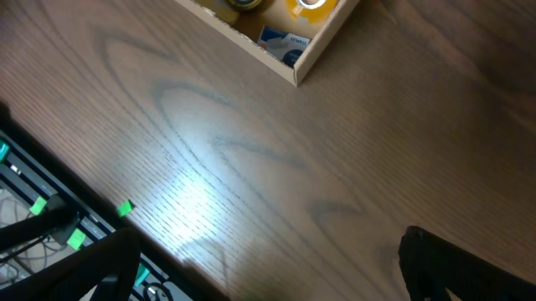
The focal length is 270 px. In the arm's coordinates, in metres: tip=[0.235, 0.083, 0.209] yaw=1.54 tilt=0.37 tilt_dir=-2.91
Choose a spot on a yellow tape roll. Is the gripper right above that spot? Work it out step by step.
Yellow tape roll: at (307, 15)
Where the gripper would land: (285, 165)
Offset right in the picture ≈ 0.022 m
Offset up in the picture ≈ 0.160 m
Picture right, in the arm's axes = (cos(yaw), sin(yaw)) = (cos(1.54), sin(1.54)) = (0.031, 1.000)
Picture up, in the arm's axes = (-sin(yaw), cos(yaw)) = (-1.000, 0.031)
Move = offset right × picture right + offset up × picture up = 0.022 × (0.031, 1.000) + 0.160 × (-1.000, 0.031) = (-0.159, 0.027) m
New position = tip + move = (0.235, 0.083) + (-0.159, 0.027) = (0.076, 0.110) m
Length of the move = √((-0.159)² + 0.027²) = 0.161 m
Lined up (within 0.02 m)? 0.161 ≥ 0.02, so no
